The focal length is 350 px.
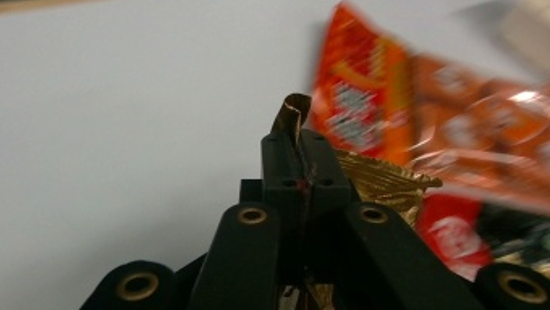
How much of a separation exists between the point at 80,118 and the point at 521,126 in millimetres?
349

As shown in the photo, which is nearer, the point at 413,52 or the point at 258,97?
the point at 258,97

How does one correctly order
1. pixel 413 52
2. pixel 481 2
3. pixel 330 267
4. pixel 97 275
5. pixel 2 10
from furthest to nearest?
1. pixel 481 2
2. pixel 413 52
3. pixel 2 10
4. pixel 97 275
5. pixel 330 267

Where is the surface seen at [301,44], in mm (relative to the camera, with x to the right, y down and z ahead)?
(26, -108, 341)

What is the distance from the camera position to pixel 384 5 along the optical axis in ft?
1.390

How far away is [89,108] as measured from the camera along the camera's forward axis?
24.0 cm

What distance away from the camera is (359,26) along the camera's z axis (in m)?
0.351

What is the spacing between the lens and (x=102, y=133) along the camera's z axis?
0.758 feet

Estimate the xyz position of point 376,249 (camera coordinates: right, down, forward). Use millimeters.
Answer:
(18, 17, 63)

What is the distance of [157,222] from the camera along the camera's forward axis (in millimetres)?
206

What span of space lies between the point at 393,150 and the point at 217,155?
0.133 metres

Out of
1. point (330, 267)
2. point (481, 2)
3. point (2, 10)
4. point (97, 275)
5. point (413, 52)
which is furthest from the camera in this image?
point (481, 2)

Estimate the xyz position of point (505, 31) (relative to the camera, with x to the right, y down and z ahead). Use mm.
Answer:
(270, -145, 419)

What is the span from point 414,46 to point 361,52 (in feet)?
0.298

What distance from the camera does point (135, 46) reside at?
287 millimetres

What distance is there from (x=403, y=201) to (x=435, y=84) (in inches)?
9.29

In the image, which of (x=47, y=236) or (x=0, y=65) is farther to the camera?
(x=0, y=65)

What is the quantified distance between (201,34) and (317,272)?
0.918 ft

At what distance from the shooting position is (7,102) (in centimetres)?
22.7

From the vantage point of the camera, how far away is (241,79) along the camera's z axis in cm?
29.4

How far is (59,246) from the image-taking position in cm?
18.4

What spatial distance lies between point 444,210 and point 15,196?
0.846 feet

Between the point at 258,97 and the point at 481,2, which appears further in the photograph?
the point at 481,2
